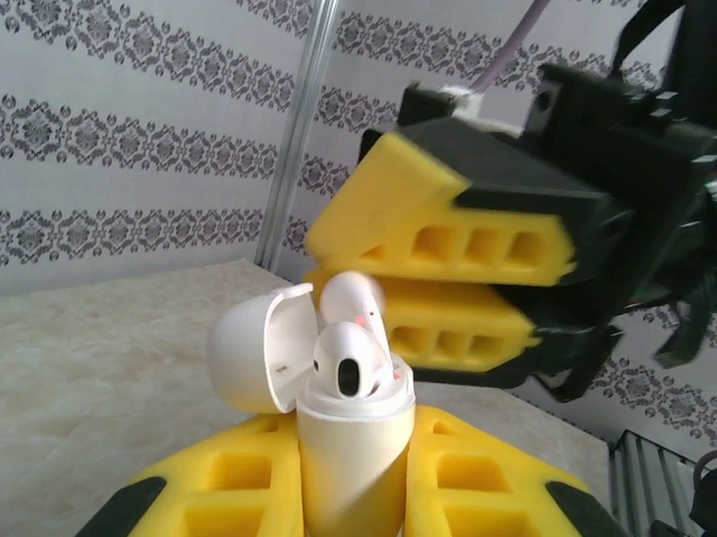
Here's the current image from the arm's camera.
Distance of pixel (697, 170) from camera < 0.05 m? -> no
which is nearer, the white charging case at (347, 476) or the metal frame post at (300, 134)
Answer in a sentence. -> It's the white charging case.
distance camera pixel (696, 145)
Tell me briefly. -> Close to 0.106 m.
